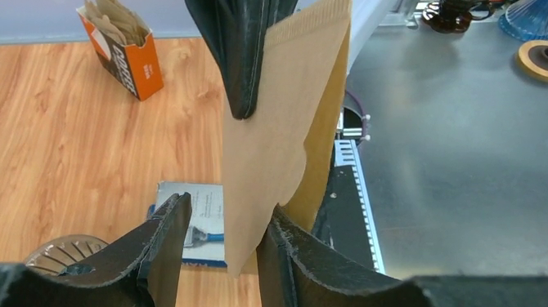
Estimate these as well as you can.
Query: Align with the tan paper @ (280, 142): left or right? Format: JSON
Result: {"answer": "right"}
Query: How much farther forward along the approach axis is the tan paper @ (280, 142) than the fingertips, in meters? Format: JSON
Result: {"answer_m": 0.005}
